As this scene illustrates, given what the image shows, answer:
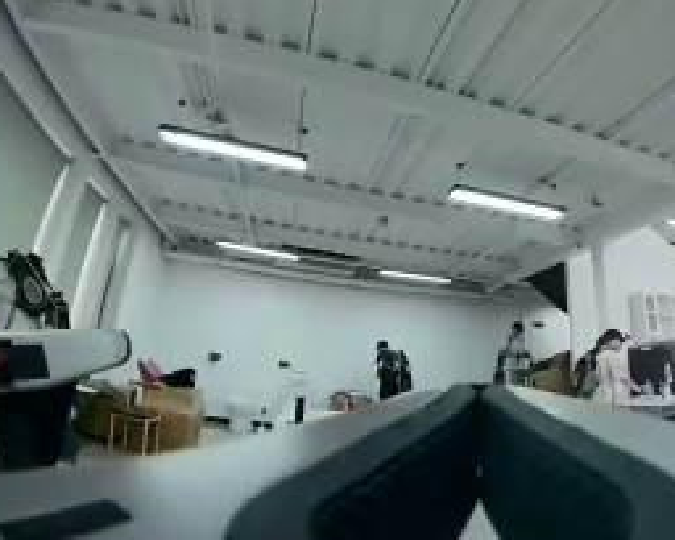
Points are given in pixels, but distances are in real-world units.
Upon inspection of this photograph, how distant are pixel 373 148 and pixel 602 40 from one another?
6.948ft

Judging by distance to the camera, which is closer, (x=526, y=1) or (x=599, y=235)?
(x=526, y=1)

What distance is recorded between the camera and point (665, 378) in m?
2.98

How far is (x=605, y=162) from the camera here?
8.277 feet

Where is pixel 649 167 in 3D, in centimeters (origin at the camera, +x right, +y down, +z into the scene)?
(256.1, -79.3, 251.6)

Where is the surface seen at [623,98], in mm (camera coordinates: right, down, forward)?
(1891, -1138, 2019)

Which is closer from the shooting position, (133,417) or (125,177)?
(133,417)

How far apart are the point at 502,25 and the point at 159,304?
18.963ft

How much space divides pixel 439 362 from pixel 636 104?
472.3 cm

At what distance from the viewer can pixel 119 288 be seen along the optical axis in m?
5.45

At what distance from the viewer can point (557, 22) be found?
161.1 cm

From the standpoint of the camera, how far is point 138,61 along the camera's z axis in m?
2.75

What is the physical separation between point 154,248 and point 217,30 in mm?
4344

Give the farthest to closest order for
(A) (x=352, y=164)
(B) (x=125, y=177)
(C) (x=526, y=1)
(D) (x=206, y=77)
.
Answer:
(B) (x=125, y=177)
(A) (x=352, y=164)
(D) (x=206, y=77)
(C) (x=526, y=1)

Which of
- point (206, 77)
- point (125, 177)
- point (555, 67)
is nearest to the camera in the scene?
point (555, 67)

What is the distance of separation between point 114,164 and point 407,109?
347.5 cm

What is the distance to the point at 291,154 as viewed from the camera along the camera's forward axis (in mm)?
3099

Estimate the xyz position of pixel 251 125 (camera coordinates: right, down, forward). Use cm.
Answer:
(-77.5, -120.1, 336.1)

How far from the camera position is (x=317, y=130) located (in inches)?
128.20

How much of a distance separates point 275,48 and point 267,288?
4.21 meters

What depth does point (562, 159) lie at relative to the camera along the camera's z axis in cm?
292.9

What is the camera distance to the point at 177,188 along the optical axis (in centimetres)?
500.1

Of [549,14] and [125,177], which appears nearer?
[549,14]
